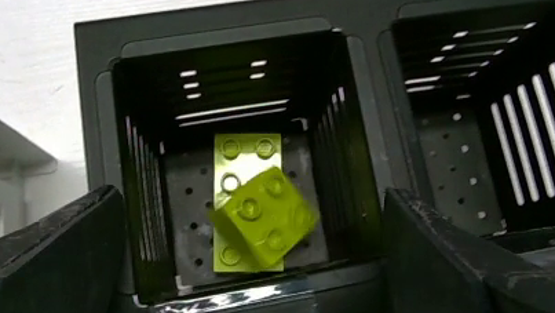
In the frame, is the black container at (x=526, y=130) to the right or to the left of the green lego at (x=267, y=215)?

Right.

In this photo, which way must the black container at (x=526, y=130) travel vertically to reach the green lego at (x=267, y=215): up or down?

Down.

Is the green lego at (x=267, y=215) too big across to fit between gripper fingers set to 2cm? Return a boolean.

True

